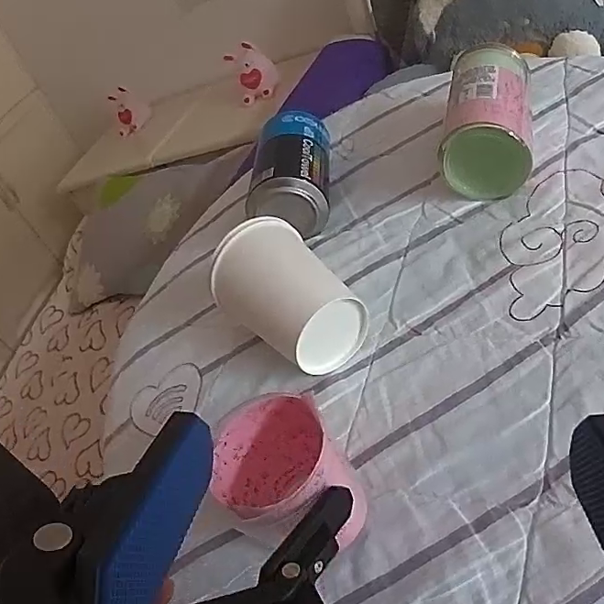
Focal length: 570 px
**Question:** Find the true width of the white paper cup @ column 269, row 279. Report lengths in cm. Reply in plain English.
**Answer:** That'd be about 5.8 cm.

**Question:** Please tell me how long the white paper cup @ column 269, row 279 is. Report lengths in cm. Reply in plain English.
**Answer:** Roughly 10.9 cm at its longest.

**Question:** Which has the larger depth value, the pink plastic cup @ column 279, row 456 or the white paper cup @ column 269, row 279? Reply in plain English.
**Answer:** That's the white paper cup.

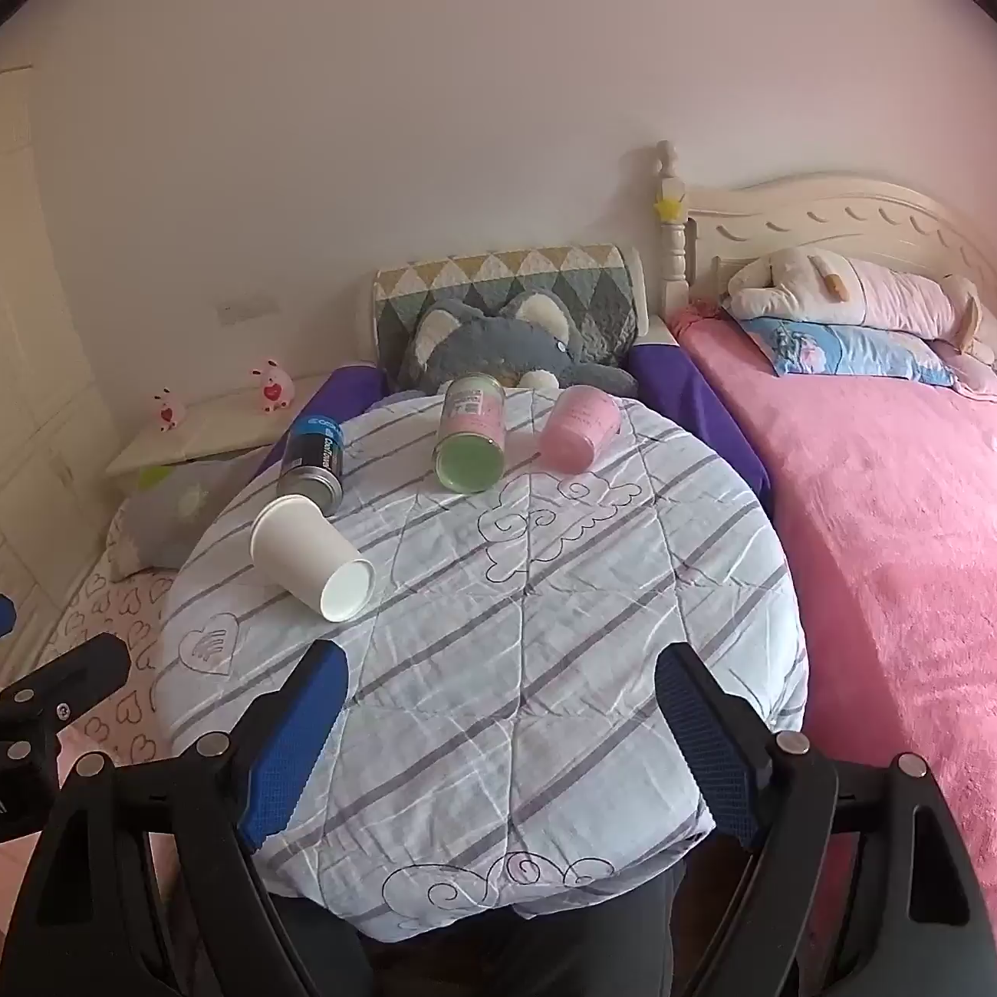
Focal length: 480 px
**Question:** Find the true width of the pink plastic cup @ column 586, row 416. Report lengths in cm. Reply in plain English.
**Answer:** That'd be about 5.5 cm.

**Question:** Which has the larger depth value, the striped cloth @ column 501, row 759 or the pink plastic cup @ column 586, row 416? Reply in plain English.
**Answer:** That's the pink plastic cup.

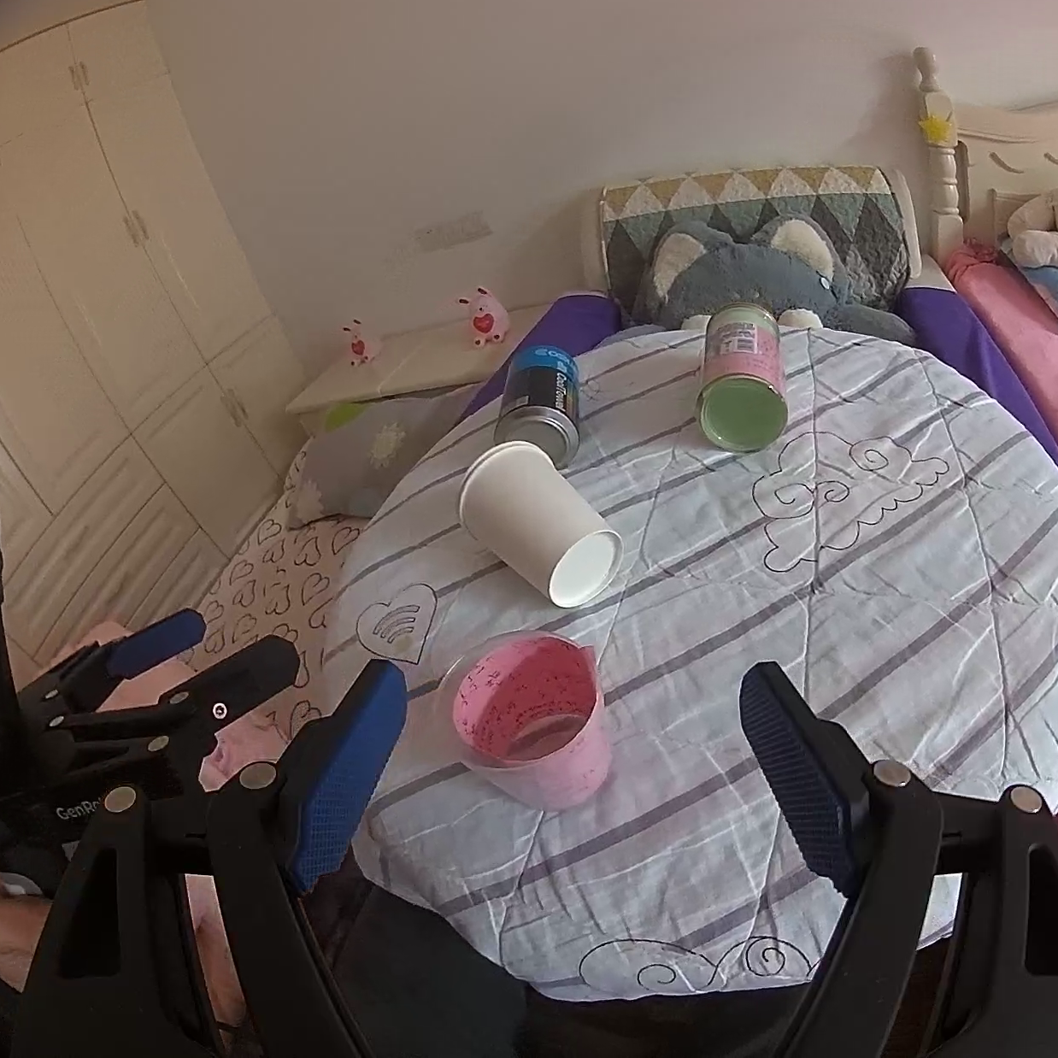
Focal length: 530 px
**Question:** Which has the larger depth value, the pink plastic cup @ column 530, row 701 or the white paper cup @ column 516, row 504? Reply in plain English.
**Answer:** That's the white paper cup.

